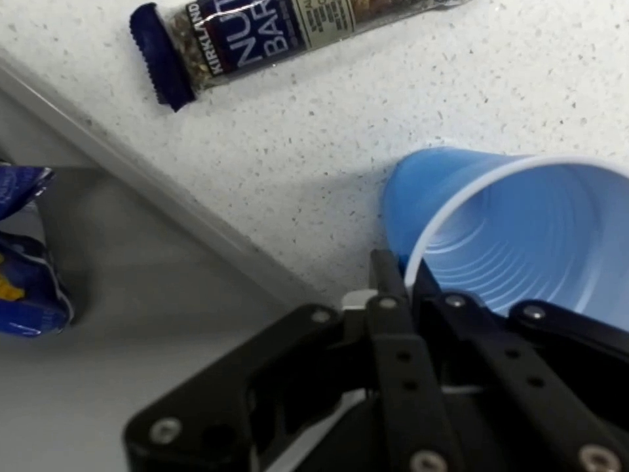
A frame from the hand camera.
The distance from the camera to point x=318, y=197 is 25.8 cm.
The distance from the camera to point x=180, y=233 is 25.9 cm.
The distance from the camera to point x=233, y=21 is 20.6 cm.
